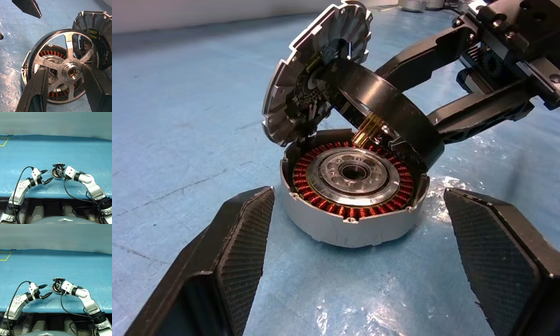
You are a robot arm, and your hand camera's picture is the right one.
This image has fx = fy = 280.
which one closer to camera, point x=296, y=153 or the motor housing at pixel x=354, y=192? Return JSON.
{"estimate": "motor housing at pixel x=354, y=192"}
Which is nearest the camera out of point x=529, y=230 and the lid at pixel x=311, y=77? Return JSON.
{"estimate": "point x=529, y=230"}
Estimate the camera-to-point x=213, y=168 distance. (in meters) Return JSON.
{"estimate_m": 0.206}
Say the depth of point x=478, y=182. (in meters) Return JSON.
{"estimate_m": 0.215}
